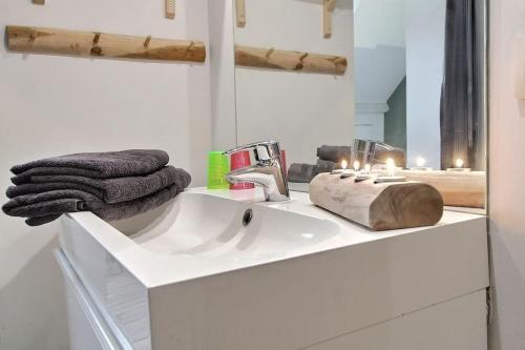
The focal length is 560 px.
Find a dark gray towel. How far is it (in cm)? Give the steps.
Location: (107, 185)
Edges: (8, 189), (189, 181)
Size in the image = sqrt((189 - 8)^2 + (189 - 181)^2) = 181 px
Real size ≈ 32.3 cm
Depth = focal length * real size / size in the image = 560 * 32.3 / 181 = 99.9 cm
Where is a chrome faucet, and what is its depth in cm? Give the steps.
Location: (263, 170)
Edges: (242, 146), (288, 199)
Size in the image = sqrt((288 - 242)^2 + (199 - 146)^2) = 70 px
Real size ≈ 13.4 cm
Depth = focal length * real size / size in the image = 560 * 13.4 / 70 = 107.2 cm
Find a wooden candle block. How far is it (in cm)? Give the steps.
Location: (378, 202)
Edges: (310, 192), (442, 210)
Size in the image = sqrt((442 - 310)^2 + (210 - 192)^2) = 133 px
Real size ≈ 18.8 cm
Depth = focal length * real size / size in the image = 560 * 18.8 / 133 = 79.2 cm
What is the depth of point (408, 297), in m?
0.763
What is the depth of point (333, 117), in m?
1.187
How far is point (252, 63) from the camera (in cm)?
143.7
